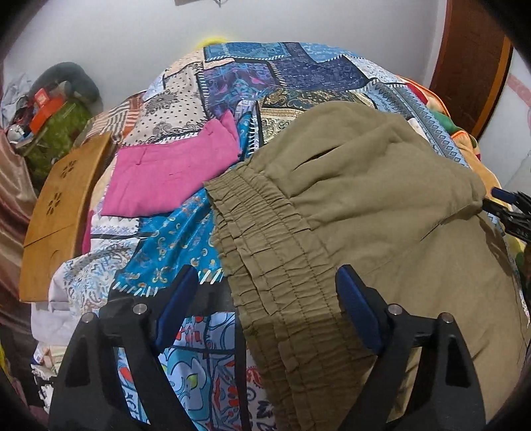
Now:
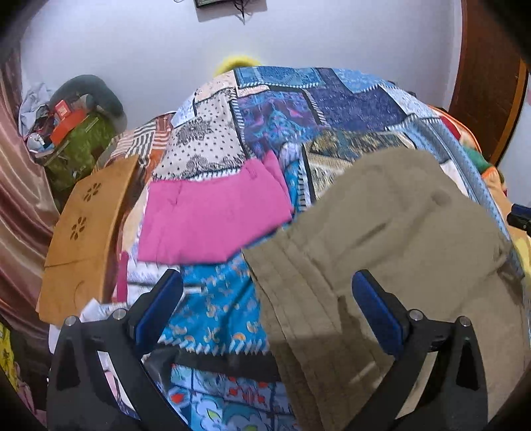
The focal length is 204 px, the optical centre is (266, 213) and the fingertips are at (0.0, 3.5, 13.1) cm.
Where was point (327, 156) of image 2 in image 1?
[277, 107]
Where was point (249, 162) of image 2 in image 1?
[208, 122]
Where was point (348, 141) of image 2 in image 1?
[298, 93]
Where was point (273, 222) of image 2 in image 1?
[222, 167]
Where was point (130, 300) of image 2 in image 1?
[92, 252]
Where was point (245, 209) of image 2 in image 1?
[200, 161]
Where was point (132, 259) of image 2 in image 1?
[96, 214]
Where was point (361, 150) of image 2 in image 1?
[310, 100]
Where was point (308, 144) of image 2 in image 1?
[261, 100]
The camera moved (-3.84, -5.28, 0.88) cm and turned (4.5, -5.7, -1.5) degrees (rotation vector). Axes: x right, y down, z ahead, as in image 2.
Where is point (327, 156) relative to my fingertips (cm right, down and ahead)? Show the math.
Same point in image 1: (277, 107)
Lens distortion: too large to triangulate
Depth ≈ 27.0 cm
Right of the camera ≈ 8.5 cm
Down from the camera ≈ -8.0 cm
Offset = (right, down, depth) - fingertips = (8.5, -8.0, 27.0) - (0.0, 3.5, 13.1) = (8.5, -11.5, 13.9) cm
Between the fingers? no
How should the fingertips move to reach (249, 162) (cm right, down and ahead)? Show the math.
Same point in image 1: (208, 122)
Lens distortion: too large to triangulate
Depth ≈ 35.7 cm
Right of the camera ≈ -3.1 cm
Down from the camera ≈ -9.2 cm
Offset = (right, down, depth) - fingertips = (-3.1, -9.2, 35.7) - (0.0, 3.5, 13.1) = (-3.1, -12.7, 22.6) cm
Between the fingers? no
